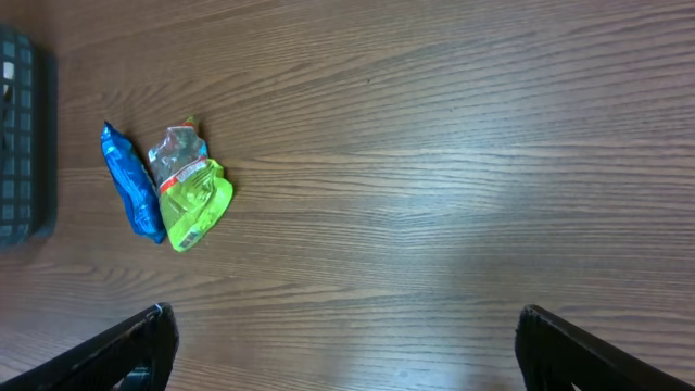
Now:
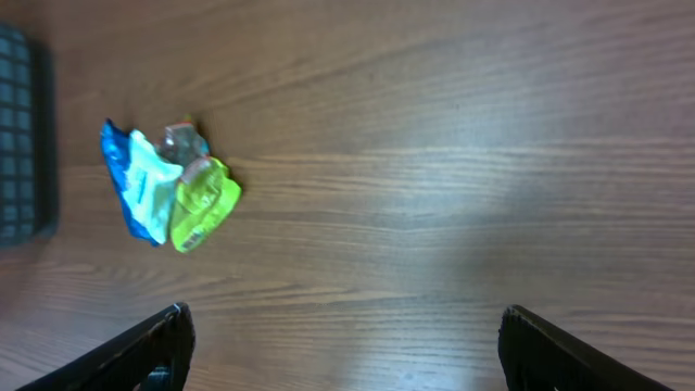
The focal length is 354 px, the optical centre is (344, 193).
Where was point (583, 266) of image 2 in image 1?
[572, 263]
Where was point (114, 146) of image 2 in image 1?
[113, 147]
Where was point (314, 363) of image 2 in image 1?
[309, 362]
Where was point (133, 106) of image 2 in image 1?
[135, 109]
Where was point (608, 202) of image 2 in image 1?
[595, 201]
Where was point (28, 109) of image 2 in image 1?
[31, 110]
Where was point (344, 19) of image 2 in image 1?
[342, 26]
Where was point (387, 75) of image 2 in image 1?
[383, 79]
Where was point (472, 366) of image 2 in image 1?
[466, 363]
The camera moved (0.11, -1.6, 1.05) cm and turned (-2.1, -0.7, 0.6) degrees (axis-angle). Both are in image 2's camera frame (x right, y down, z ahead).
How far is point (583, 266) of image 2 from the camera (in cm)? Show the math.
Same point in image 1: (572, 263)
Lens distortion: small
Corrected for the turn = (572, 263) rotated by (2.1, 0.7, -0.6) degrees = (577, 248)
Disparity in y = 248 - 266 = -18 px
Pixels from centre = 248 - 193 = 55 px
Depth = (focal length · move down - pixels from centre · move ahead) / disparity = (354 · (-1.6) - 55 · 1.05) / (-18) = (-566.4 - 57.75) / (-18) = -624.15 / (-18) = 34.7 cm
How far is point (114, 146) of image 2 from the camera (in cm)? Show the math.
Same point in image 1: (113, 147)
Lens distortion: small
Corrected for the turn = (113, 147) rotated by (2.1, 0.7, -0.6) degrees = (117, 137)
Disparity in y = 137 - 146 = -9 px, too small to triangulate
Depth by eye ≈ 49.5 cm
